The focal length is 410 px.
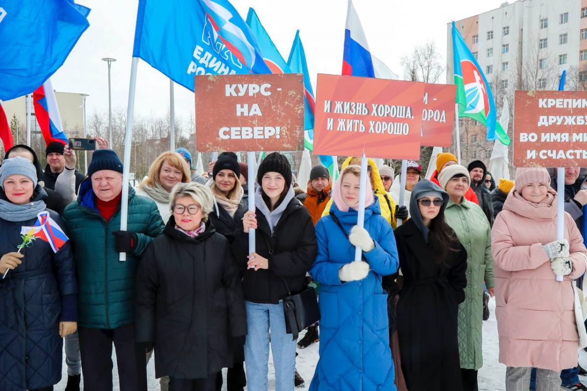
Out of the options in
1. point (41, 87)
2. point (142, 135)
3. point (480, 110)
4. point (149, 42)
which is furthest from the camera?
point (142, 135)

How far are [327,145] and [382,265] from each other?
0.98 meters

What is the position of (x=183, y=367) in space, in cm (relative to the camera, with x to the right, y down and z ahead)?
(-77, 120, 290)

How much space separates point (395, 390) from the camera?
3096mm

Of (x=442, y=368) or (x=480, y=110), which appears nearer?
(x=442, y=368)

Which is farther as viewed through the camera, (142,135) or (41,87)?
(142,135)

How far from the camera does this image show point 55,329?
2.98 metres

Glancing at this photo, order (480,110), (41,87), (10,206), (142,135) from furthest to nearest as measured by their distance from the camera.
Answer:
(142,135)
(480,110)
(41,87)
(10,206)

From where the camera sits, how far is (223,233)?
3723 millimetres

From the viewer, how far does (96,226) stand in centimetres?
309

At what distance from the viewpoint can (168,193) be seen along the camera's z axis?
409 cm

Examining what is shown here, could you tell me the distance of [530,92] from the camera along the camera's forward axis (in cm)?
343

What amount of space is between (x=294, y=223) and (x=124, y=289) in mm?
1361

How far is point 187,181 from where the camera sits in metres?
4.15

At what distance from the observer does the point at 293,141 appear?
10.2ft

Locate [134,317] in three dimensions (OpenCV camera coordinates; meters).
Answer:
(-1.20, 0.93, 3.14)

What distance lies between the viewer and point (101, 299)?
303 centimetres

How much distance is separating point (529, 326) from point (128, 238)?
321cm

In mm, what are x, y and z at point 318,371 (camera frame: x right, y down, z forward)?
(196, 1396, 3281)

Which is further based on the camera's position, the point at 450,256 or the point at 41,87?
the point at 41,87

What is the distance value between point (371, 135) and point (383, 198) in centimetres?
118

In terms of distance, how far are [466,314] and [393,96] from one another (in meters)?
1.98

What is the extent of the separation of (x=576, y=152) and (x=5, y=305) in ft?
14.8
